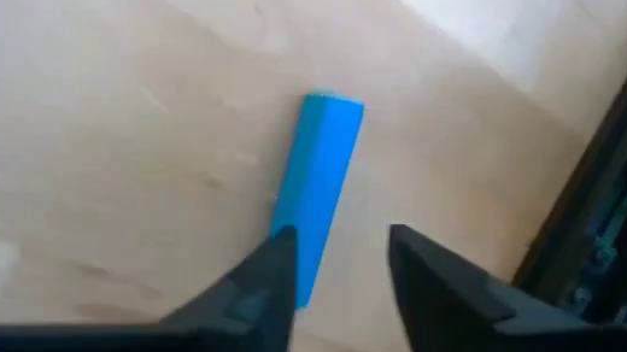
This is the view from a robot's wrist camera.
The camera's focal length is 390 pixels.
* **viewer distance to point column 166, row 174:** 14 centimeters
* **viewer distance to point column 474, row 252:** 18 centimeters
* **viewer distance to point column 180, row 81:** 13 centimeters
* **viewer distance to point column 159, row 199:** 14 centimeters
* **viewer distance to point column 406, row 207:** 17 centimeters
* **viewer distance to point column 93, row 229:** 13 centimeters
